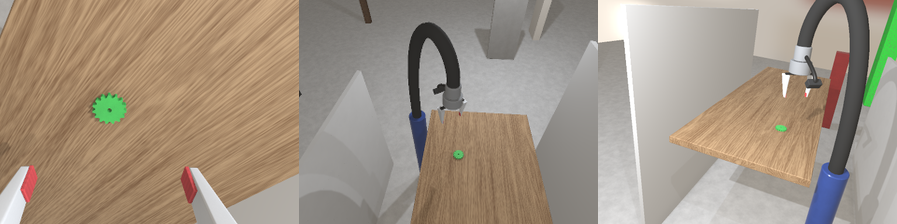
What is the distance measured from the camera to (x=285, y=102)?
336 millimetres

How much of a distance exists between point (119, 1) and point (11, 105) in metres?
0.207

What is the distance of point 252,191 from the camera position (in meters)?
0.457

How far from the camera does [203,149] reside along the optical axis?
37.2cm

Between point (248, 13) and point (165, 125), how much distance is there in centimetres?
17.1

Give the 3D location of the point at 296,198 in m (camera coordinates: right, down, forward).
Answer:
(0.336, 0.205, 0.549)

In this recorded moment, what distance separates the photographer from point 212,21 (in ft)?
0.840

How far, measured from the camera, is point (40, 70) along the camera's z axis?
0.254 meters

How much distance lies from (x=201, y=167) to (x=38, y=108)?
303mm

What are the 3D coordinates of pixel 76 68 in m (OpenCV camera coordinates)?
(-0.096, -0.057, 0.260)

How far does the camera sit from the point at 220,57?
282 millimetres

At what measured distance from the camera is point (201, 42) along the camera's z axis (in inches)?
10.53

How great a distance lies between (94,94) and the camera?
0.934 ft

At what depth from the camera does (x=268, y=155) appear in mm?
399

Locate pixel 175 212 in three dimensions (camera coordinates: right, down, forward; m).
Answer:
(0.057, 0.232, 0.482)
